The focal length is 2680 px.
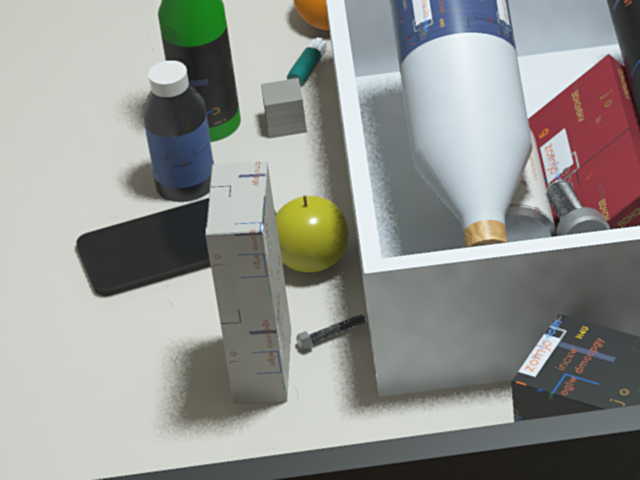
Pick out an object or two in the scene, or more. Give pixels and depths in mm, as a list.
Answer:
- box (249, 281): 1889 mm
- plug (307, 61): 2259 mm

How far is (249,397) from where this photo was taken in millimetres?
1962

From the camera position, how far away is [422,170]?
1951 mm

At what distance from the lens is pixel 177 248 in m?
2.10

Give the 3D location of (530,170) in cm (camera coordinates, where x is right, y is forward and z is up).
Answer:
(15.8, 201.2, 5.2)

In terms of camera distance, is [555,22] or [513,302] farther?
[555,22]

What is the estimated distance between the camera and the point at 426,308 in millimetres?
1906

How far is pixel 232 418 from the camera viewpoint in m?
1.96

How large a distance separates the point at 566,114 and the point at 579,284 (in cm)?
22.6

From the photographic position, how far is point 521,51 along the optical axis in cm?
224.8

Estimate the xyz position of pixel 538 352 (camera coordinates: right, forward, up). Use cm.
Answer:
(15.3, 188.5, -7.9)

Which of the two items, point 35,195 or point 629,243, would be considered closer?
point 629,243

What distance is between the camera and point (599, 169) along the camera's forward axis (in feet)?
6.61

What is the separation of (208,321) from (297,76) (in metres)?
0.30

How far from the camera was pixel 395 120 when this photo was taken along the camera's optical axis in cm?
220.2

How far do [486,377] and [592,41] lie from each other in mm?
411

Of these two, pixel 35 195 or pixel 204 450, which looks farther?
pixel 35 195

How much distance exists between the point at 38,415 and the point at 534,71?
536 mm
